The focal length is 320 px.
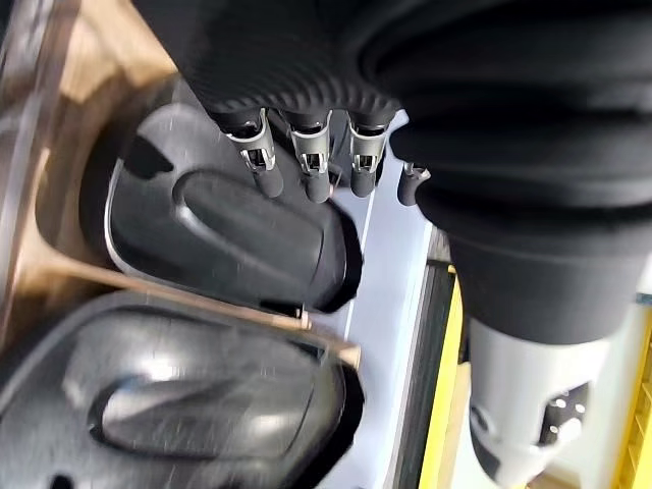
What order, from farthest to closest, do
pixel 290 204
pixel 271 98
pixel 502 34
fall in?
pixel 290 204 > pixel 271 98 > pixel 502 34

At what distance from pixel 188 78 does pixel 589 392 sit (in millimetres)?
119

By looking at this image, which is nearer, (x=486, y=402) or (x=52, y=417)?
(x=486, y=402)

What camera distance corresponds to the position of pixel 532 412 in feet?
0.216

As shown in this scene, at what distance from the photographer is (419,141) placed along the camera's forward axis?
62mm

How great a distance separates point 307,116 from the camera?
0.416 feet

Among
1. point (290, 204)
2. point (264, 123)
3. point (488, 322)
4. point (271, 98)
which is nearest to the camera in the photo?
point (488, 322)

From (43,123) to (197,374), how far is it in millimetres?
196

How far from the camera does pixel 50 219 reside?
0.655 ft

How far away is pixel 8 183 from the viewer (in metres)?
0.201

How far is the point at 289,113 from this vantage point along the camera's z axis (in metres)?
0.127

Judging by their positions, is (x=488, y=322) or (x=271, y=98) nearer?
(x=488, y=322)

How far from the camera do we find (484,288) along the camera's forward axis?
2.46 inches

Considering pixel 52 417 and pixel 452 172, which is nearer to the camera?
pixel 452 172

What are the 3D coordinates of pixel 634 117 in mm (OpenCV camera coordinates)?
(39, -19, 41)

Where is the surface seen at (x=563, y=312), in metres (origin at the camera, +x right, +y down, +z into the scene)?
(0.040, 0.009, 0.055)

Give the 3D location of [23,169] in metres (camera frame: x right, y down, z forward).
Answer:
(-0.193, -0.058, 0.199)

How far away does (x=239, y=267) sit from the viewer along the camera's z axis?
316mm

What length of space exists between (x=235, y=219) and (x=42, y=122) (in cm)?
14.7

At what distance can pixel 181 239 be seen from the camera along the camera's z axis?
265 mm

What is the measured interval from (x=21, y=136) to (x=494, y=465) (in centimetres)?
30.2

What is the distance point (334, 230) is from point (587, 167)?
0.429 metres

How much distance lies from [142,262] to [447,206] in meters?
0.241
